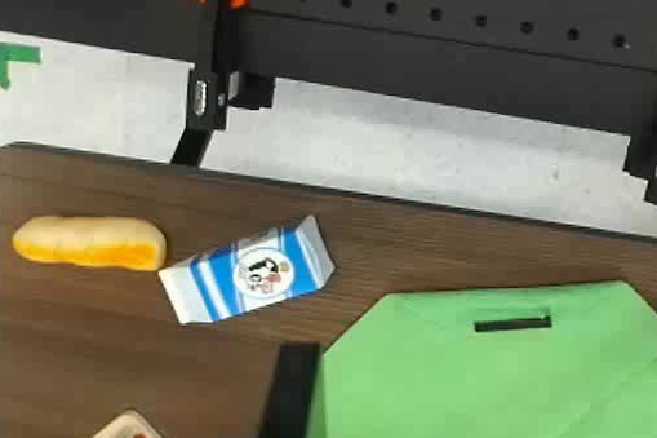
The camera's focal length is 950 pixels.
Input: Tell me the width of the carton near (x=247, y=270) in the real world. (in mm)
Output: 45 mm.
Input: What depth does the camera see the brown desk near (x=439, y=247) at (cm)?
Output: 61.0 cm.
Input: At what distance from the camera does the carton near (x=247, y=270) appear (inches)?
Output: 23.7 in.
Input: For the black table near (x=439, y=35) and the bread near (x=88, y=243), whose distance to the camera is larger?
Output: The bread.
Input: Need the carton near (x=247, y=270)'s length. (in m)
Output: 0.113 m.
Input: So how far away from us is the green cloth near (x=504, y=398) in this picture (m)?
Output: 0.633 m.
